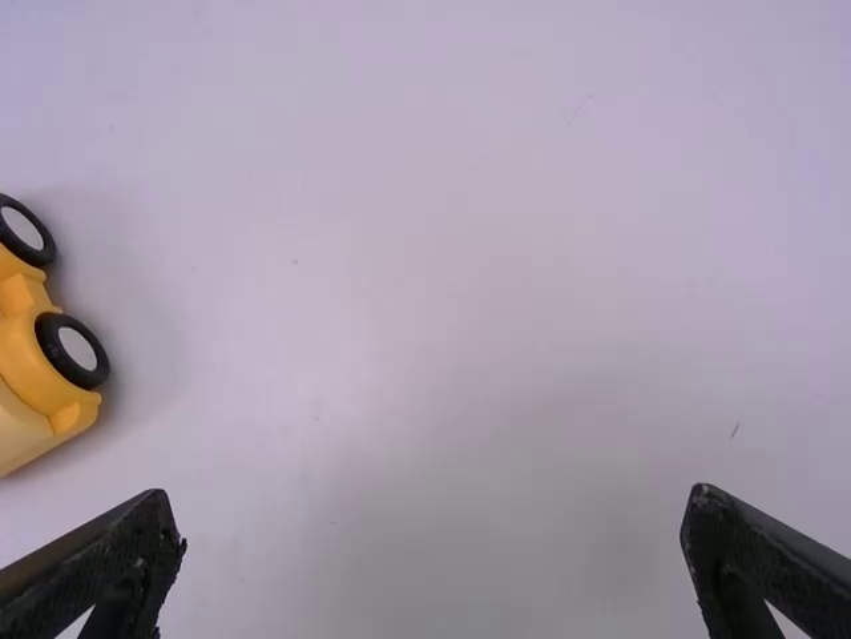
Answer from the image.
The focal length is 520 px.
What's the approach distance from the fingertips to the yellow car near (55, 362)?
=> 6.1 centimetres
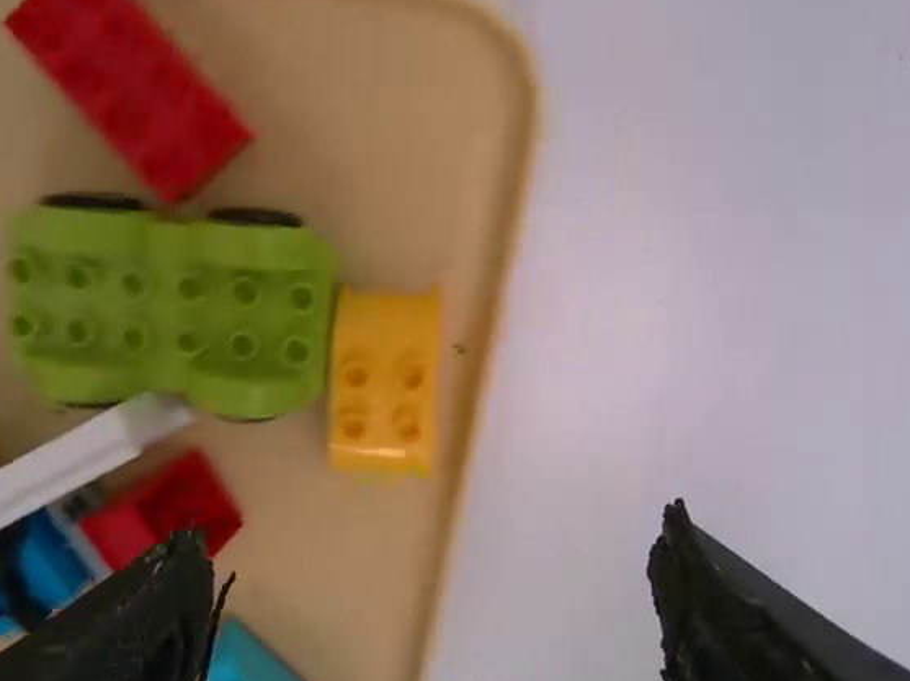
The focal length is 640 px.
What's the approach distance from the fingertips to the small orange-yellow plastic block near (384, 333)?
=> 10.1 centimetres
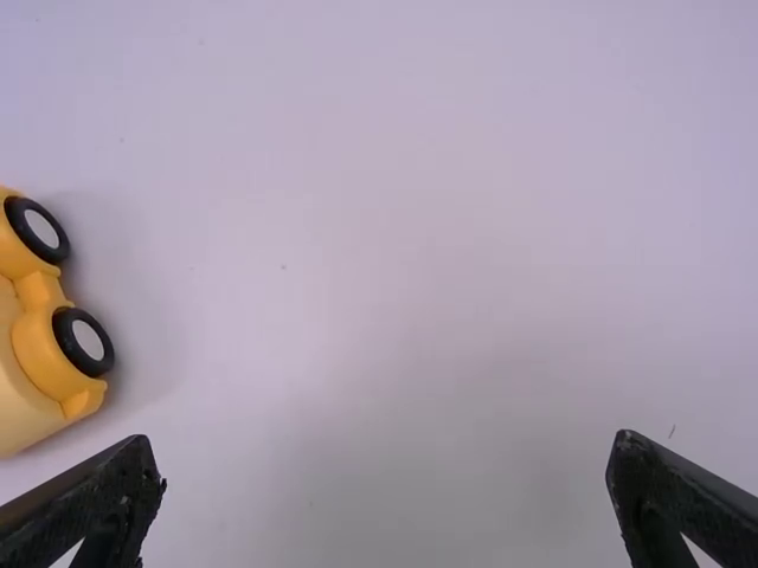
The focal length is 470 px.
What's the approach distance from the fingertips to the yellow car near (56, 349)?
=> 5.3 centimetres
